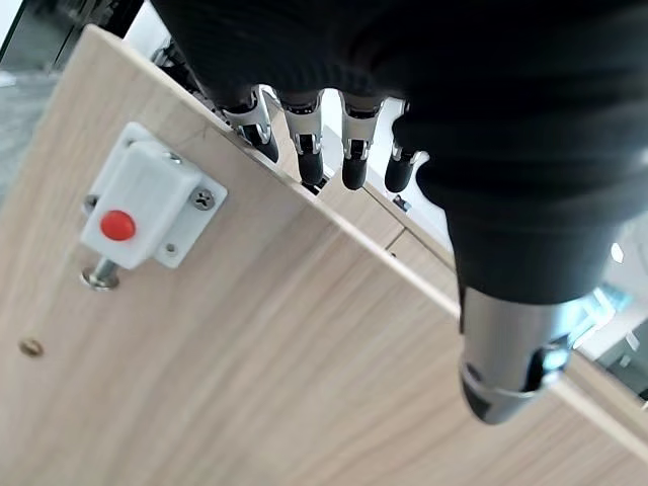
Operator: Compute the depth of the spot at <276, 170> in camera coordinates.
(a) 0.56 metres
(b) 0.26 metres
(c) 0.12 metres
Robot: c
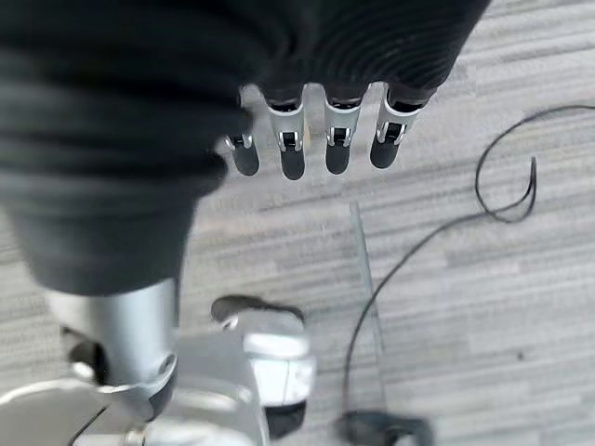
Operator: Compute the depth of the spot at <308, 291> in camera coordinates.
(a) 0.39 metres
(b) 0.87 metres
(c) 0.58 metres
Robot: c
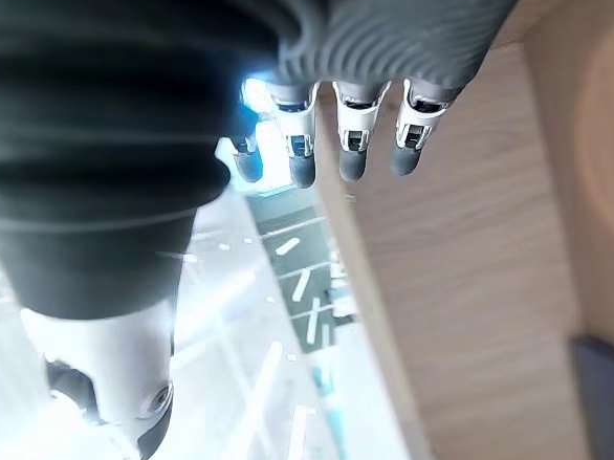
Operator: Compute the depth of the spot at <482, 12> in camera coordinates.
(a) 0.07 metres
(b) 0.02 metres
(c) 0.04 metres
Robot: a
